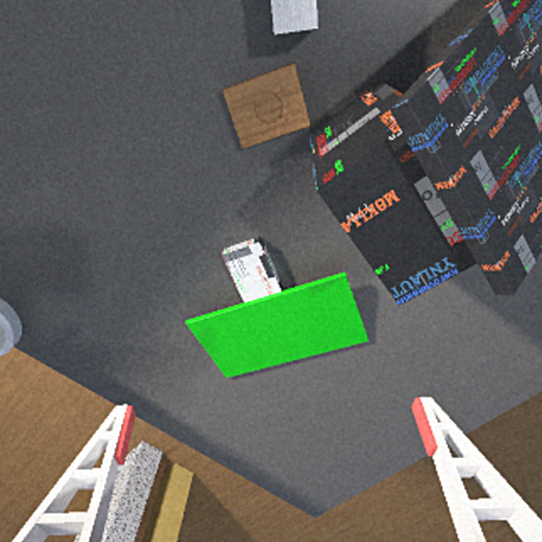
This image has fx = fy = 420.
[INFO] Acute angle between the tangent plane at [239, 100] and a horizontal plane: 0°
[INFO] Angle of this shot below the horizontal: 62°
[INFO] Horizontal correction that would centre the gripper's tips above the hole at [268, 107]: 5 cm
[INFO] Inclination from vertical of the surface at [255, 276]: 90°
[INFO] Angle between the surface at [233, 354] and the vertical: 80°
